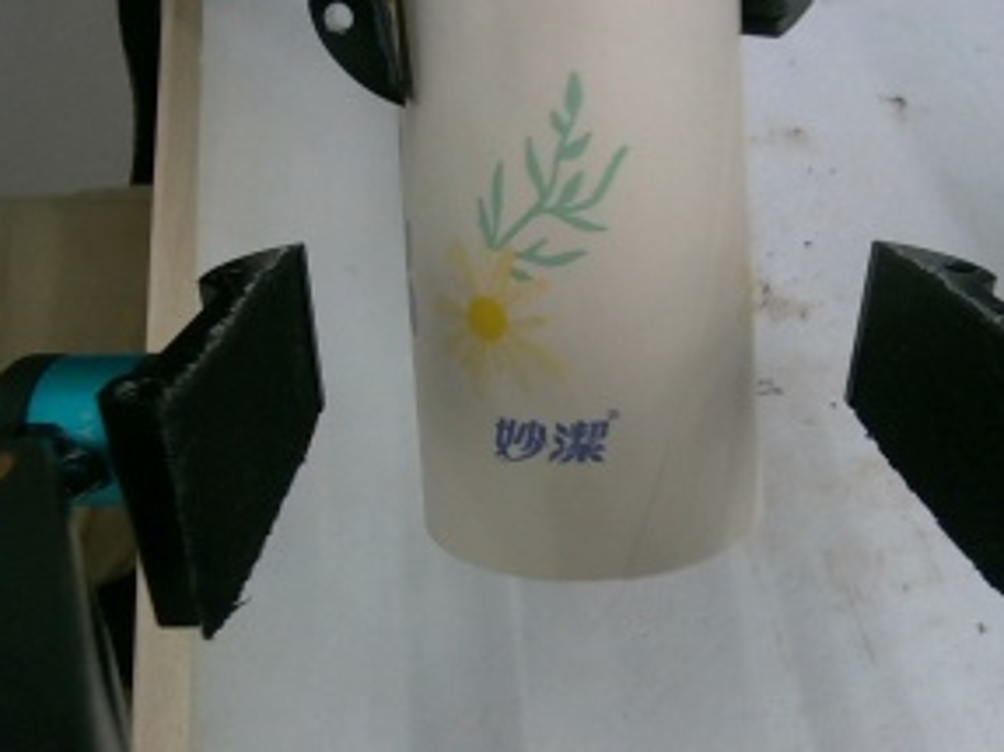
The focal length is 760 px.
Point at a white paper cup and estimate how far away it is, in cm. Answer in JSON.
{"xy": [571, 162], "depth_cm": 8.2}
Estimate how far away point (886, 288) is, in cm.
8.3
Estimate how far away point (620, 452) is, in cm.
9.3
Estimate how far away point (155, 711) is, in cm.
17.0
